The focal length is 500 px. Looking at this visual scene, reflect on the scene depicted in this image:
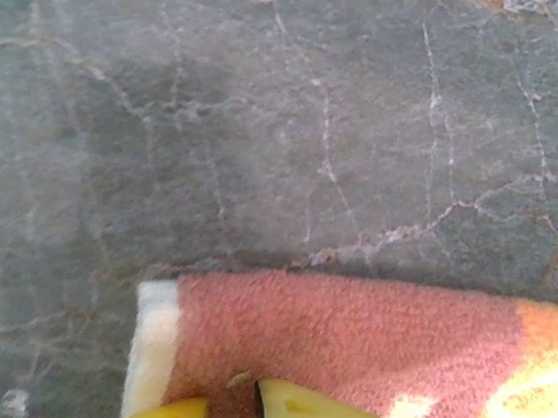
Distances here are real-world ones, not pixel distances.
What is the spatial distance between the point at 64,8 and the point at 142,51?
0.047 ft

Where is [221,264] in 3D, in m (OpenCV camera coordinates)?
(-0.011, 0.010, 0.094)

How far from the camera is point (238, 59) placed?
89mm

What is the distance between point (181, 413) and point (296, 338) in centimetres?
2.6

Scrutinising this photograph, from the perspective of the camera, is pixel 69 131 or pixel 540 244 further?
pixel 540 244

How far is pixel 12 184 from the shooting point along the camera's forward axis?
0.082m

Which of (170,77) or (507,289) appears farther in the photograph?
(507,289)

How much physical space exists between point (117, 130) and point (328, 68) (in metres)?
0.039

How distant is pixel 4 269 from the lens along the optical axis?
0.084m

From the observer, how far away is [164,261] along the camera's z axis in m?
0.091

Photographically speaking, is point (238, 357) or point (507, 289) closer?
point (238, 357)

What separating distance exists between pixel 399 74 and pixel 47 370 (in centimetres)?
8.6

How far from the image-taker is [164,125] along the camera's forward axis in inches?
3.43

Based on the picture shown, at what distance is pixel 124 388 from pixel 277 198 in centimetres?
4.7

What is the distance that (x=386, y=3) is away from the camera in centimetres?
9.4

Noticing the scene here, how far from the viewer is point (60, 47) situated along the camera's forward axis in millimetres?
81

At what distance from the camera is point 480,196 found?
106 mm

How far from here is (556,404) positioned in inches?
4.30

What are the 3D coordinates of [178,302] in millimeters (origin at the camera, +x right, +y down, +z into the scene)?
(-18, 17, 87)

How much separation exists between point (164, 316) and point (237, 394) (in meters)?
0.020

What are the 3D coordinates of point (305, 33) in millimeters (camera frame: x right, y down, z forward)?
(4, -31, 91)
